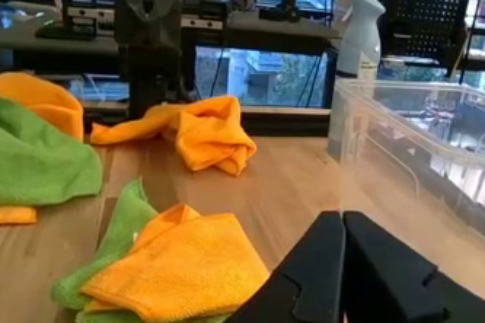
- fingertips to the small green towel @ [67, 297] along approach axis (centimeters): 18
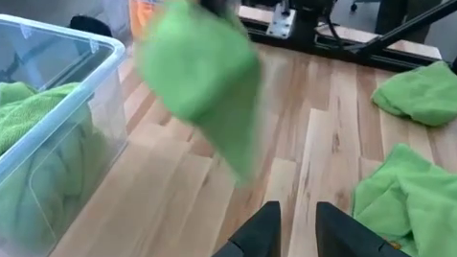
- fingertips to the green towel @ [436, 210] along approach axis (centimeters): 24
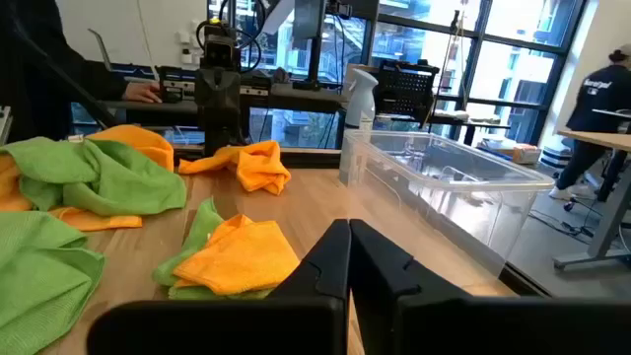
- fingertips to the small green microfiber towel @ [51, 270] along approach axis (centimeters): 16
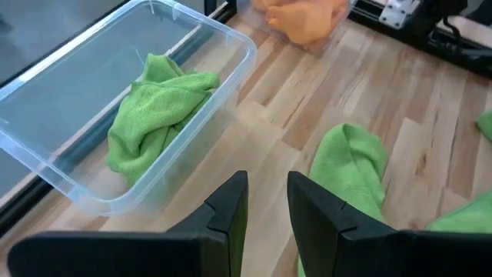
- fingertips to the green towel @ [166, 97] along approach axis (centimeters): 20
